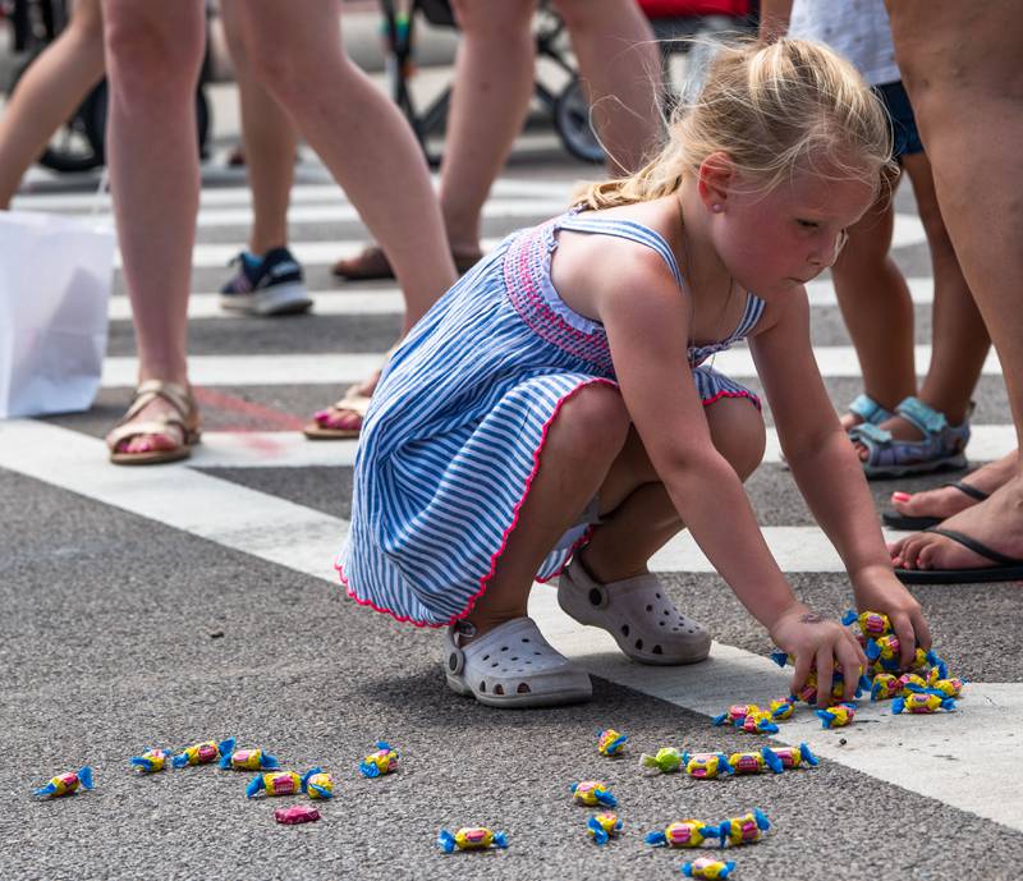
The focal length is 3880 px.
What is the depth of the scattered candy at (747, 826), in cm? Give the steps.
Edges: (719, 837), (770, 821)
True size ≈ 5.5 cm
Apparent size = √((770 − 719)² + (837 − 821)²) = 53 px
Depth = focal length × true size / apparent size = 3880 × 5.5 / 53 = 402.6 cm
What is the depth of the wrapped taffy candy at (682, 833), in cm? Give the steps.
Edges: (644, 837), (720, 837)
True size ≈ 7.9 cm
Apparent size = 720 − 644 = 76 px
Depth = focal length × true size / apparent size = 3880 × 7.9 / 76 = 403.3 cm
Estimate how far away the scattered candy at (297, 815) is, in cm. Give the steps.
Edges: (274, 818), (319, 812)
True size ≈ 5.1 cm
Apparent size = √((319 − 274)² + (818 − 812)²) = 45 px
Depth = focal length × true size / apparent size = 3880 × 5.1 / 45 = 439.7 cm
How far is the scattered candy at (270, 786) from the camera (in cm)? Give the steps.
Edges: (246, 785), (302, 783)
True size ≈ 6.4 cm
Apparent size = √((302 − 246)² + (785 − 783)²) = 56 px
Depth = focal length × true size / apparent size = 3880 × 6.4 / 56 = 443.4 cm
